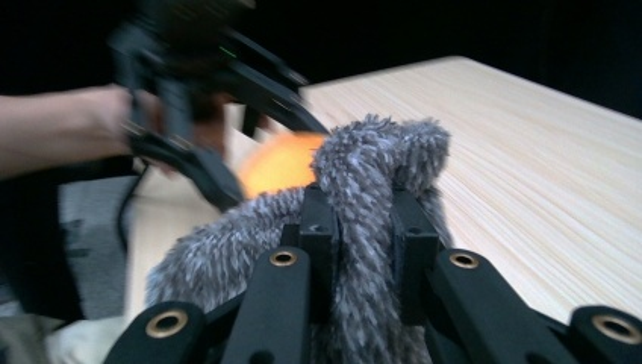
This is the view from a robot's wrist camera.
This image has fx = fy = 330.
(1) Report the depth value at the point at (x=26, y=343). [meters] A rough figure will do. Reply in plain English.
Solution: Relative to the camera, the point at (x=26, y=343) sits at a depth of 0.29 m.
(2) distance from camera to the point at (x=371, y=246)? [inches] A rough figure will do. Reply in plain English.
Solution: The point at (x=371, y=246) appears at a camera distance of 3 in.
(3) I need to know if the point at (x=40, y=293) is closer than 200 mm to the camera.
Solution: No
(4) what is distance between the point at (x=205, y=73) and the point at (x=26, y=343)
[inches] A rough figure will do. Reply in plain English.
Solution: The straight-line distance between the point at (x=205, y=73) and the point at (x=26, y=343) is 12 in.
